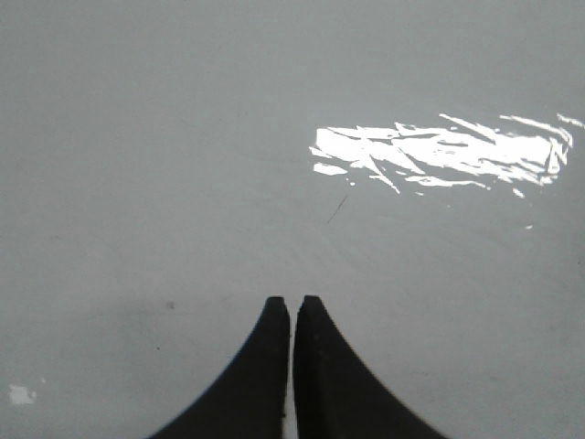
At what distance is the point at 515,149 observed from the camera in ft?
0.759

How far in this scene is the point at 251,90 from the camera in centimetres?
24.2

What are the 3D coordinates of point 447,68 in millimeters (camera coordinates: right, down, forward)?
(83, -72, 245)

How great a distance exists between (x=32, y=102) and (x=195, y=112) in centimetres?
8.5

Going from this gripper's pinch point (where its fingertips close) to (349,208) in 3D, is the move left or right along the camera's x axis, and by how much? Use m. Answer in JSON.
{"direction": "right", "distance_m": 0.028}

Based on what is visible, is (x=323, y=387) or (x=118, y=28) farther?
(x=118, y=28)

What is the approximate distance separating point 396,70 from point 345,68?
0.091ft

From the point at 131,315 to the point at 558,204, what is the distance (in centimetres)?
20.7

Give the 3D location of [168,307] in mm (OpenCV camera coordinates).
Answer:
(-55, 47, 201)

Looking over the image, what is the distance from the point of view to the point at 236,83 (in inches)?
9.56

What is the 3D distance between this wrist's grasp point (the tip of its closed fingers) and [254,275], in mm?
92

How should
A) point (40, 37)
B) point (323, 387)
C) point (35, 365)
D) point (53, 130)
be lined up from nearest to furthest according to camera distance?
point (323, 387) < point (35, 365) < point (53, 130) < point (40, 37)

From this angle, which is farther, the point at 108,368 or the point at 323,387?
the point at 108,368

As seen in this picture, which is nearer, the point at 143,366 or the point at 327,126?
the point at 143,366

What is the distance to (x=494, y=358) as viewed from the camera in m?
0.193

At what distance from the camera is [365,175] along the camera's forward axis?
0.738 feet

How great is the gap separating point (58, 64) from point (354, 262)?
190 mm

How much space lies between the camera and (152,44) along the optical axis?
9.91 inches

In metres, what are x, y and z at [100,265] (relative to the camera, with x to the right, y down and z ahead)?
(-0.088, 0.029, 0.208)

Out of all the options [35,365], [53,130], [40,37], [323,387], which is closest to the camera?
[323,387]

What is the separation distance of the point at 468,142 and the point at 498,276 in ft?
0.228

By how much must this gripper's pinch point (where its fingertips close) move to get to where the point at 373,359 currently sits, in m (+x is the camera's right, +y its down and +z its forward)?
(0.034, 0.034, 0.074)

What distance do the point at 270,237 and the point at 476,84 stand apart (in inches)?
5.43

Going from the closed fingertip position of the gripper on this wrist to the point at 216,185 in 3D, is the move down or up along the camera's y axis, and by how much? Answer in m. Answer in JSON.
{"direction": "up", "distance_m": 0.041}

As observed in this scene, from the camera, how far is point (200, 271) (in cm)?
20.8

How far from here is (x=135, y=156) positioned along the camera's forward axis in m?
0.228

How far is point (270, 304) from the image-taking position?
108 mm
